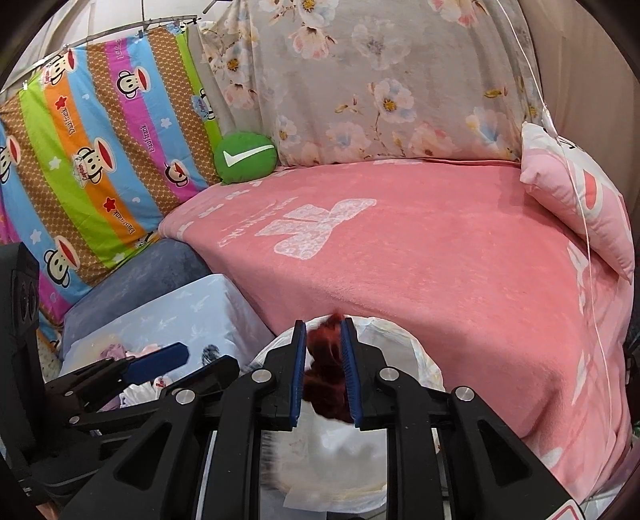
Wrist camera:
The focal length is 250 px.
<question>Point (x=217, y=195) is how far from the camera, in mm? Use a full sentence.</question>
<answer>The camera is separated from point (x=217, y=195) by 1093 millimeters.</answer>
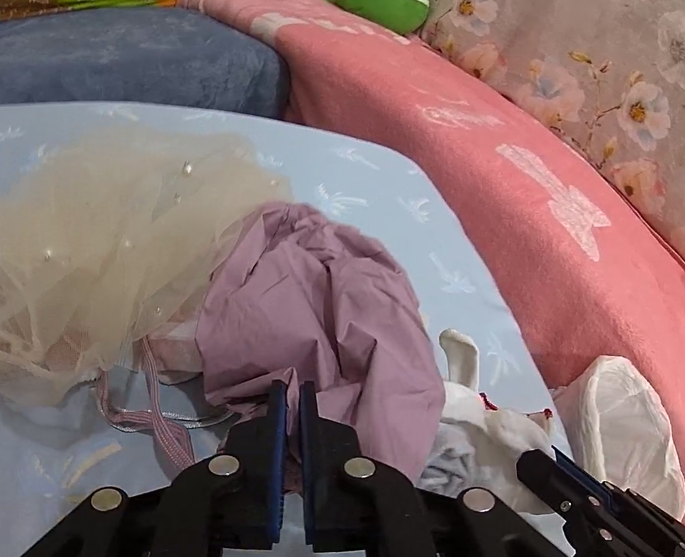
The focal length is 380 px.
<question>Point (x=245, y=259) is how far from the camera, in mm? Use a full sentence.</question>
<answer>The camera is separated from point (x=245, y=259) by 154 millimeters.</answer>
